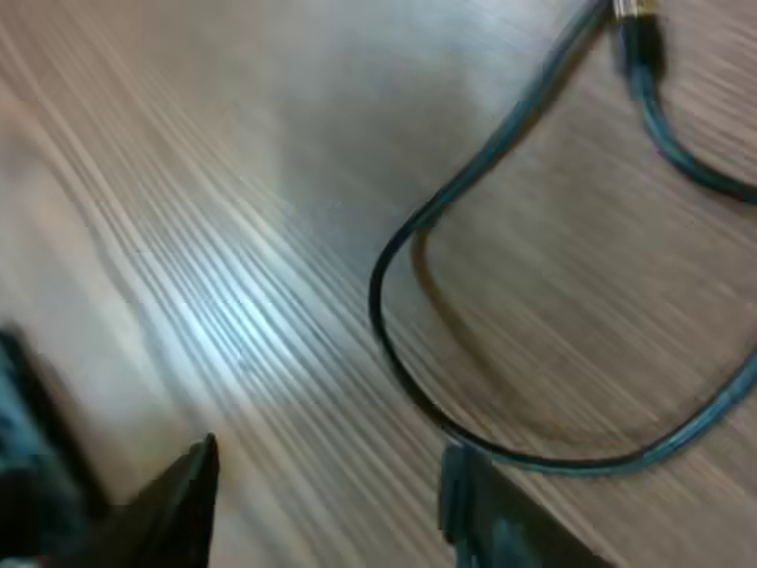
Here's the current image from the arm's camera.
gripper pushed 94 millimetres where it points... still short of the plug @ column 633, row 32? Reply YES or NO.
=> YES
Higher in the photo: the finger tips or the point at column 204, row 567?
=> the finger tips
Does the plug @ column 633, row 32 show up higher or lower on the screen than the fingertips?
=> higher
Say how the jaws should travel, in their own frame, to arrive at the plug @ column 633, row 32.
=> right 10.9 centimetres, up 7.8 centimetres and forward 13.7 centimetres
